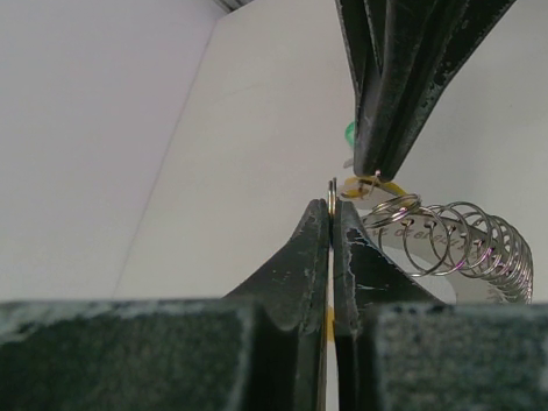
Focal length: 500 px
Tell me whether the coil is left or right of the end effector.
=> right
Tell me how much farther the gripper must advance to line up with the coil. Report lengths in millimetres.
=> ~5 millimetres
